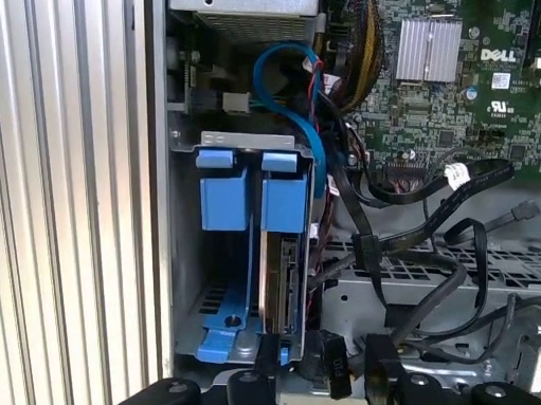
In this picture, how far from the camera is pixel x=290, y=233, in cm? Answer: about 21.2 centimetres
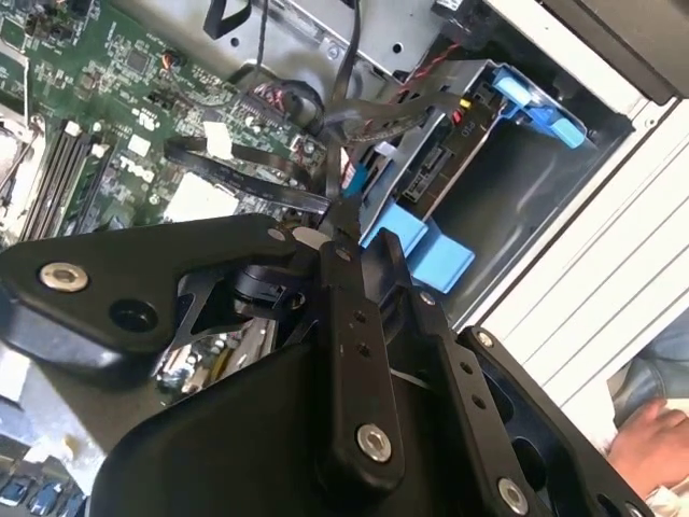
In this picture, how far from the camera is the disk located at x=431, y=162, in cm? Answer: about 19.7 centimetres
